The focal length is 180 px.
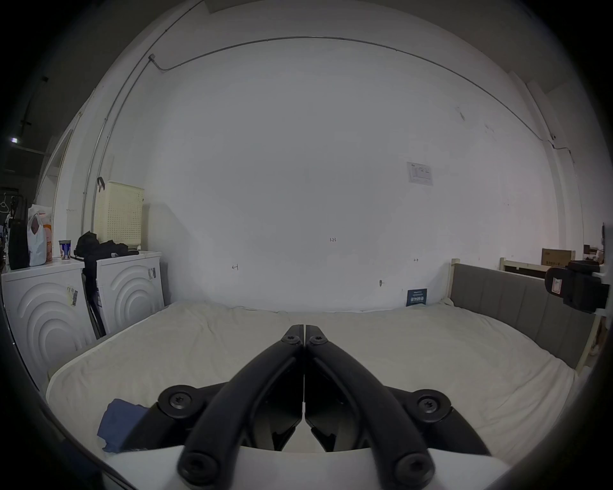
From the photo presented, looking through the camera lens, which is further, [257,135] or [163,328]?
[257,135]

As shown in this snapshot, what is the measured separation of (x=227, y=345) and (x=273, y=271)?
0.59m

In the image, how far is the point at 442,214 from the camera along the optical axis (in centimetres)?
113.5

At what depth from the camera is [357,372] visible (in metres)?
0.06

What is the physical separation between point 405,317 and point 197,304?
1325 millimetres

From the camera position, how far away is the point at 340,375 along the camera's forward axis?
60 millimetres

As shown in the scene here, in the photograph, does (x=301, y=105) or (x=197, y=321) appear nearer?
(x=197, y=321)

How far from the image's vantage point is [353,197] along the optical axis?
1.14 meters

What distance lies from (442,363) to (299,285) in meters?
0.91

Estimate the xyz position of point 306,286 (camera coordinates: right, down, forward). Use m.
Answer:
(-0.005, 0.261, 1.155)

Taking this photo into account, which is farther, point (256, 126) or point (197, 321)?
point (256, 126)

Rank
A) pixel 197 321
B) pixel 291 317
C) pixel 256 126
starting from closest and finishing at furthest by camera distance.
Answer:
1. pixel 197 321
2. pixel 291 317
3. pixel 256 126

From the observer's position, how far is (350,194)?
1.14 meters

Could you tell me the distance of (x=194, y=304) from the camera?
102.0 centimetres

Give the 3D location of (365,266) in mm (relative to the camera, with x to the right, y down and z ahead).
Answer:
(383, 133, 1152)

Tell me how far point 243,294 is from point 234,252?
0.965 feet

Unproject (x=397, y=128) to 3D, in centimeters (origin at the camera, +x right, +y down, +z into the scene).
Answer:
(70.4, -92.1, 111.2)

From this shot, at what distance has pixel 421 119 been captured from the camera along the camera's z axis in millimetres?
1100

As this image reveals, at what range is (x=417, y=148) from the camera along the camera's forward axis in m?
1.12

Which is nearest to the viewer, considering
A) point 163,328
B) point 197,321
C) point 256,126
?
point 163,328

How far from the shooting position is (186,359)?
0.49m

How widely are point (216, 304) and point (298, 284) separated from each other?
0.57m

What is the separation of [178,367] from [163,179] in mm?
1433
